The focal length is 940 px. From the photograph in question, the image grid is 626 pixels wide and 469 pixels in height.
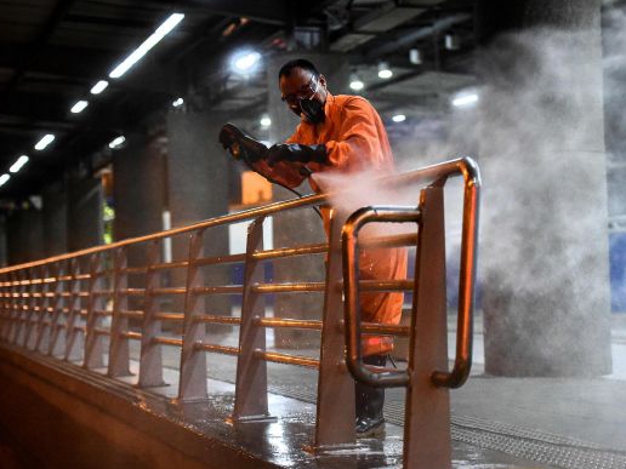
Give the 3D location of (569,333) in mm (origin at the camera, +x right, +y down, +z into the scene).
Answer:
(2129, 825, 7787)

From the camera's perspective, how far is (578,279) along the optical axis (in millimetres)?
7861

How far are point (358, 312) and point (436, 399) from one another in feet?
1.45

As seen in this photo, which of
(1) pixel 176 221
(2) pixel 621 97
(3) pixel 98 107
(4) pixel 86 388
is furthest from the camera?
(3) pixel 98 107

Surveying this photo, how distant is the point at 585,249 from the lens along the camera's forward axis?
7.90 metres

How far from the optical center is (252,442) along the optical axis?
418 cm

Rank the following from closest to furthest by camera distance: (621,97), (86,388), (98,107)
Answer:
1. (86,388)
2. (621,97)
3. (98,107)

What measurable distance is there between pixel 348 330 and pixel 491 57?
554 centimetres

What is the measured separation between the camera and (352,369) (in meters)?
3.16

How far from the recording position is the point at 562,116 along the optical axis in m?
7.90

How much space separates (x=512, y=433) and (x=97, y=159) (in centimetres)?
2641

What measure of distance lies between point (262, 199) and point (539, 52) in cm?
2457

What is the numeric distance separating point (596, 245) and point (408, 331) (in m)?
4.96

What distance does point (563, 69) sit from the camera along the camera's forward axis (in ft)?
25.9

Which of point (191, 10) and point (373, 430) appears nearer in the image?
point (373, 430)

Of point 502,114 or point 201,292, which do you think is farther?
point 502,114

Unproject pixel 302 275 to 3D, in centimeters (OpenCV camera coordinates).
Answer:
(-14, 57, 1295)

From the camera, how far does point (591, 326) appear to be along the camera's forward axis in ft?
25.7

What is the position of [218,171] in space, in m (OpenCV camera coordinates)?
(-1.91, -1.28, 19.08)

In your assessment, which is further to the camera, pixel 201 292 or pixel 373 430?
pixel 201 292

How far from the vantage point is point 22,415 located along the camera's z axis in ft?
27.0

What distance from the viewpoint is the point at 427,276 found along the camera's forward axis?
11.0 ft

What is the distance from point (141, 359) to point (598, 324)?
3790 millimetres
